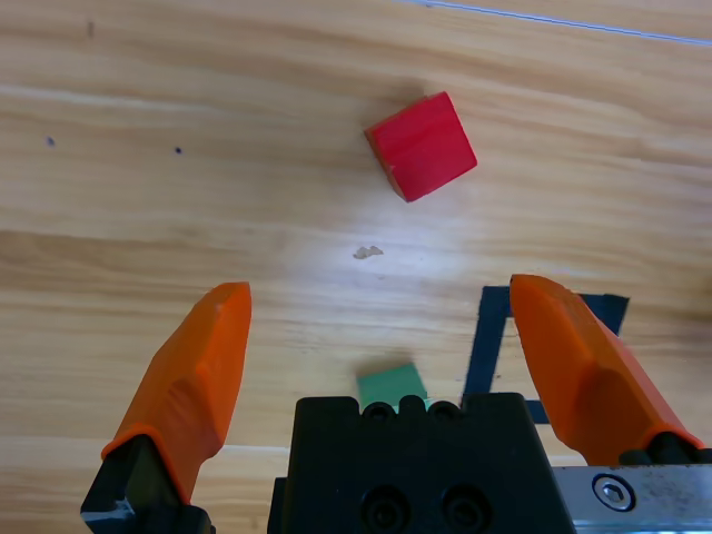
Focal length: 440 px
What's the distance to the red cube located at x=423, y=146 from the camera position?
21.1 cm
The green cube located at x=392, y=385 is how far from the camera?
28.1 cm
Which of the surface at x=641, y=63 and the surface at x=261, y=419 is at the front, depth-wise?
the surface at x=641, y=63
